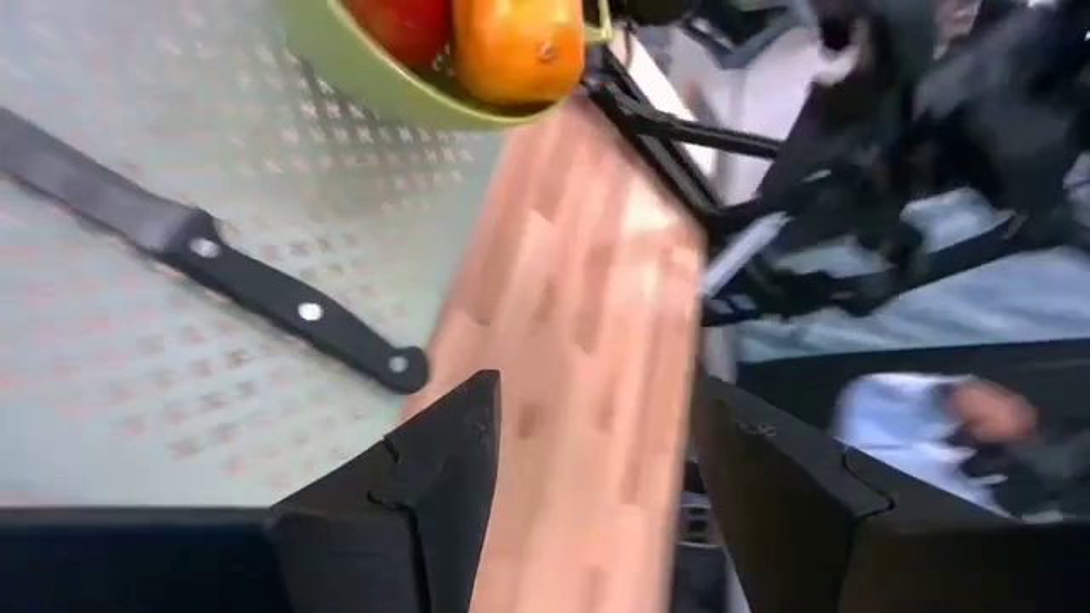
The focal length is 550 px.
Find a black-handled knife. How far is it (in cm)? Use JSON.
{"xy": [164, 227], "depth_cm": 17.7}
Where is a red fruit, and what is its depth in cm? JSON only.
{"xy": [418, 41], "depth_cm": 19.6}
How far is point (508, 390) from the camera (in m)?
0.481
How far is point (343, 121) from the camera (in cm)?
23.3
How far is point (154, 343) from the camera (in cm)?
17.0
